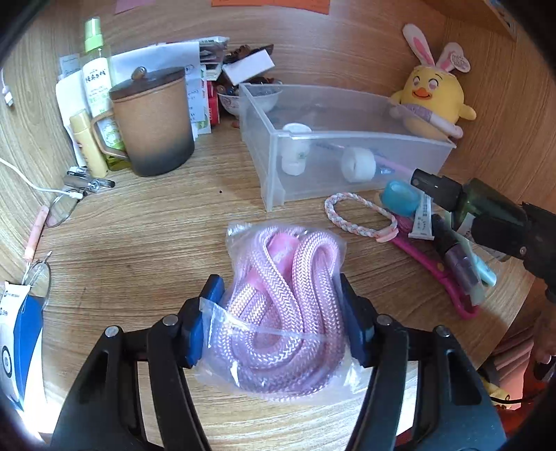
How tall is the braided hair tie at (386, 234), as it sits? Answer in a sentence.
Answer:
Its top is 21 mm up.
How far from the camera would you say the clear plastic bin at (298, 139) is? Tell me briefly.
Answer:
143 mm from the camera.
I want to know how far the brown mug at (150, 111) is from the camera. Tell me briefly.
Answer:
159 mm or so.
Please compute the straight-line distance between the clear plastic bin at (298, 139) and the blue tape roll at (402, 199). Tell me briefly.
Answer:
Looks like 118 mm.
